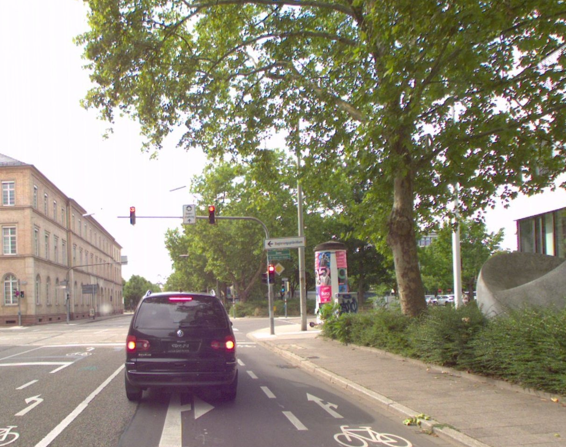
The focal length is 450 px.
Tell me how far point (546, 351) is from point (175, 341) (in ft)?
16.5

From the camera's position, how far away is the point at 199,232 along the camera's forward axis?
42921 mm

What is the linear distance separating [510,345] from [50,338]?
1971 cm

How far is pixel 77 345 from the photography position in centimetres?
1545

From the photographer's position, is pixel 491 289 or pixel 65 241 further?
pixel 65 241

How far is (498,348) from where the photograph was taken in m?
7.56

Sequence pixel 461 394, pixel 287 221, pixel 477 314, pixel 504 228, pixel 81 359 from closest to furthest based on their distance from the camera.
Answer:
1. pixel 461 394
2. pixel 477 314
3. pixel 81 359
4. pixel 287 221
5. pixel 504 228

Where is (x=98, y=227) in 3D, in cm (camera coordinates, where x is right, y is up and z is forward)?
(-2741, -23, 6386)

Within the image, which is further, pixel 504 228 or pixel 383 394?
pixel 504 228

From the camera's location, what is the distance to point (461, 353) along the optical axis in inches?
343

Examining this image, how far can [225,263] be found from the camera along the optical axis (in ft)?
143

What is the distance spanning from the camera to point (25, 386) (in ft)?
23.9

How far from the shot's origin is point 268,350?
47.6ft

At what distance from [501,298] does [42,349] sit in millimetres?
13638

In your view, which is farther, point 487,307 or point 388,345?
point 388,345

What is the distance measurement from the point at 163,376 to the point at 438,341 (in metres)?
5.65

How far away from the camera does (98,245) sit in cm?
6357

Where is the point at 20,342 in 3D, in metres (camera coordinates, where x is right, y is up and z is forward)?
(-11.93, -5.16, 18.21)

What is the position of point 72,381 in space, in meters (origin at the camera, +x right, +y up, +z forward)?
(-4.15, -3.04, 8.04)

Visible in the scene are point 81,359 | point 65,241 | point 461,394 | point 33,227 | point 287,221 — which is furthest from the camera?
point 65,241

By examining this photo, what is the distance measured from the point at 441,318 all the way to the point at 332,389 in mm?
2703

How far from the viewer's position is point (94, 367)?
997 cm

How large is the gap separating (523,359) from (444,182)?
6.73 meters
